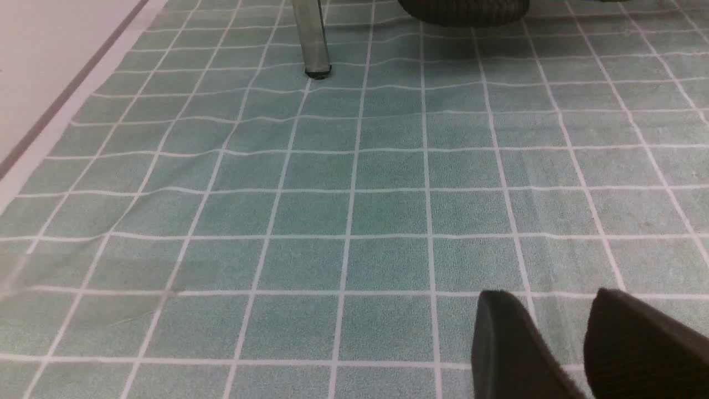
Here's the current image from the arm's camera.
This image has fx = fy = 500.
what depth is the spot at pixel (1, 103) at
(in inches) Around 16.5 inches
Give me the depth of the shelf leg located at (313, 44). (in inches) Around 15.6 inches
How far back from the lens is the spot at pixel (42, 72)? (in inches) Around 17.8 inches
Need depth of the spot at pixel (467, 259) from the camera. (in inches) Around 10.6 inches
